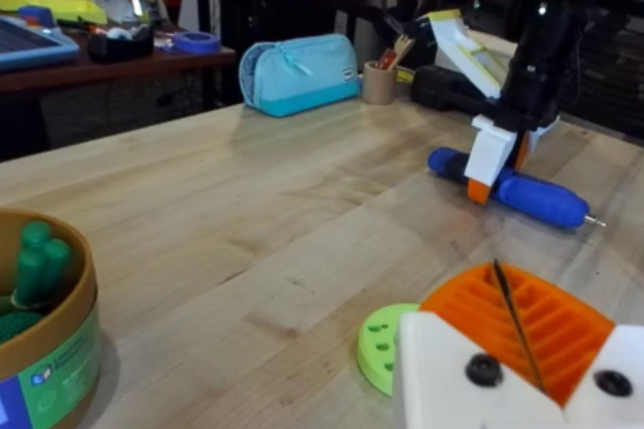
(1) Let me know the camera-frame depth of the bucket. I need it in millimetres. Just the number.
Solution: 247
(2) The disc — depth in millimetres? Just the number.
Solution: 353
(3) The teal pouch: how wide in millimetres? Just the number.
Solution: 100
